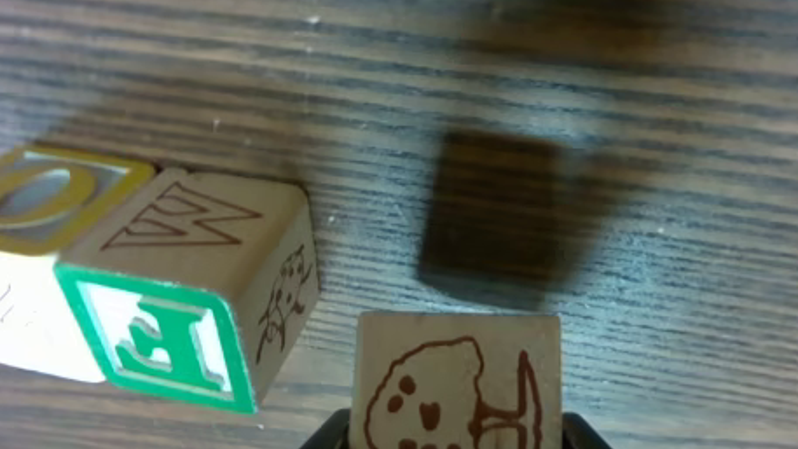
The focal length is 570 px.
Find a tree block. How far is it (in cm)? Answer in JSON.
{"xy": [454, 430], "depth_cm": 8.2}
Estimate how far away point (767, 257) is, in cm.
9.6
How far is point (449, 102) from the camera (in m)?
0.090
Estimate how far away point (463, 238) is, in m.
0.105
